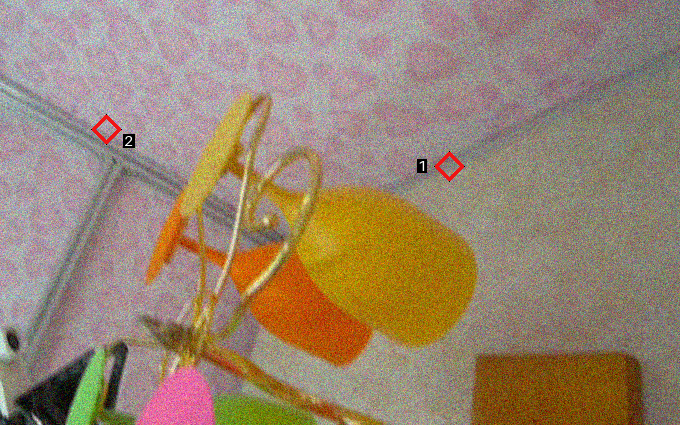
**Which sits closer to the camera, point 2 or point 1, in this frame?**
Point 1

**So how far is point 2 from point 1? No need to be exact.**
~622 millimeters

